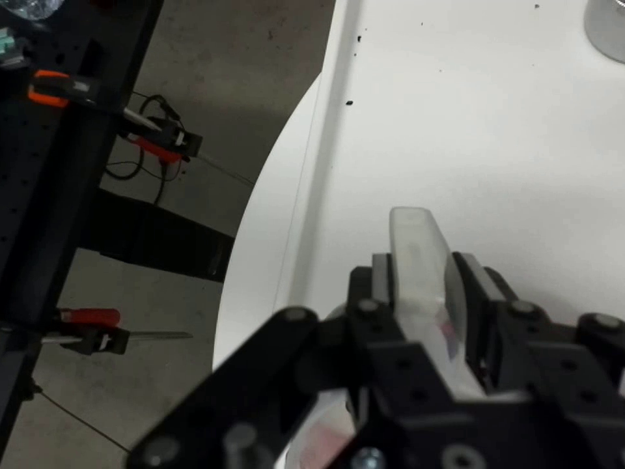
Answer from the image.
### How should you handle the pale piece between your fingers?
Keep a gentle, steady grip on it and move it slowly.

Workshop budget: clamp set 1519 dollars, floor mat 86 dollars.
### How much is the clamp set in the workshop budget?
1519 dollars

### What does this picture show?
A black gripper is over a white surface with a pale, translucent piece between its fingers, beside a dark bench with clamps.

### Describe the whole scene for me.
Your black gripper is in the foreground above a white surface with a curved edge, and a pale, translucent piece sits between its fingers. A shiny metallic object is partly visible at the top right, and a few dark specks are scattered on the white surface. On the left, clamps with red and orange parts are attached to a black bench above a grey floor.

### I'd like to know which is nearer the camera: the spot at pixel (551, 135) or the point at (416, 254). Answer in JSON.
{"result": "point at (416, 254)"}

